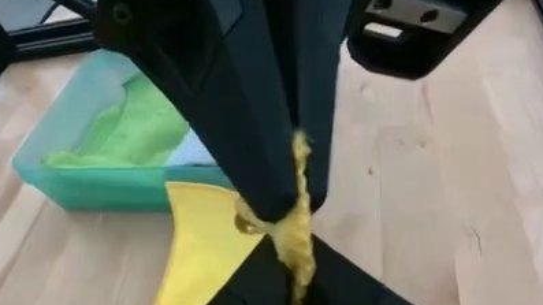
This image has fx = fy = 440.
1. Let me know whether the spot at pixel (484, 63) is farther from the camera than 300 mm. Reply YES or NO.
YES
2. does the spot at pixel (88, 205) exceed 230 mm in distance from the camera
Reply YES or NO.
YES
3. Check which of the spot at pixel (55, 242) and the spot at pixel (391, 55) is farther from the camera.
Looks like the spot at pixel (55, 242).
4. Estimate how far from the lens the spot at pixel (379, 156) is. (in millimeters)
390 mm or so.
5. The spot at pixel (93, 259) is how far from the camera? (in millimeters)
Estimated at 376 mm.
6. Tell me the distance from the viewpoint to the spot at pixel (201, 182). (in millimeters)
351 mm.
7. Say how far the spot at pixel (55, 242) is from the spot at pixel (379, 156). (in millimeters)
I'd say 307 mm.
